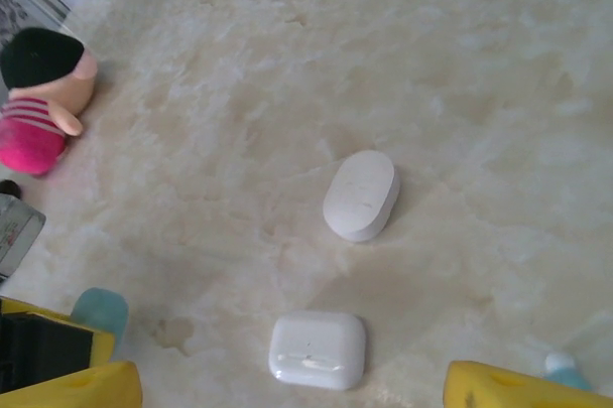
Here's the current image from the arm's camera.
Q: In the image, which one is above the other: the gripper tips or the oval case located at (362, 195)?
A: The oval case located at (362, 195)
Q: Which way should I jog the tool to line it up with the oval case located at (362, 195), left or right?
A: Right
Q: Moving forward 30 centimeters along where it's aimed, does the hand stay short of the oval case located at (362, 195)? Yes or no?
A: No
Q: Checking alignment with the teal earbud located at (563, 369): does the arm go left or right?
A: Right
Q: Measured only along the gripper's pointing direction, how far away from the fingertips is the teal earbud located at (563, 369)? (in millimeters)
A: About 68 millimeters
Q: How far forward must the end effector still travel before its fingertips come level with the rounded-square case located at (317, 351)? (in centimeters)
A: About 10.8 centimeters
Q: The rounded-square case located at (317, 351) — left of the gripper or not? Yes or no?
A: No
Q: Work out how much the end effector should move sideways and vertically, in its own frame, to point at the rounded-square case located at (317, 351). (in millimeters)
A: 15 millimeters to the right, 89 millimeters down
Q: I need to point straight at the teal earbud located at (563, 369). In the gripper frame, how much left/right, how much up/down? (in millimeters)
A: 127 millimeters to the right, 65 millimeters down
